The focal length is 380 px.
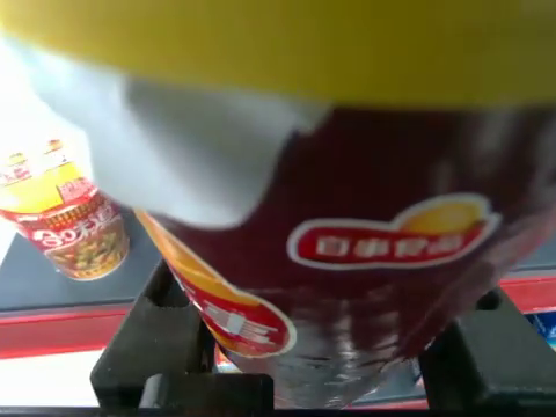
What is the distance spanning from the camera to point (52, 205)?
10.91 inches

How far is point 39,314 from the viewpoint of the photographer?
13.19 inches

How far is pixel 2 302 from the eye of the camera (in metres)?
0.34

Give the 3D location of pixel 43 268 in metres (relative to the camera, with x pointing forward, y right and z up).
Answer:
(0.369, -0.231, -0.059)

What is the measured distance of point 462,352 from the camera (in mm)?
74

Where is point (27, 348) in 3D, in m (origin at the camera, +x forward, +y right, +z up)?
(0.343, -0.231, -0.129)

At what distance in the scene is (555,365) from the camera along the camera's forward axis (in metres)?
0.07

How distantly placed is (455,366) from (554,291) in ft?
1.17

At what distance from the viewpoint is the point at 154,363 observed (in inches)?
2.87

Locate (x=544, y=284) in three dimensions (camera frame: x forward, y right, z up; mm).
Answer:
(348, 248, -71)

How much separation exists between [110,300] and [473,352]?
336mm

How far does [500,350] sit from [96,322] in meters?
0.35

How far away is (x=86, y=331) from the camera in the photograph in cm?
34.2

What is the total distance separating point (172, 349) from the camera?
0.08 metres

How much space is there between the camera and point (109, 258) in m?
0.35
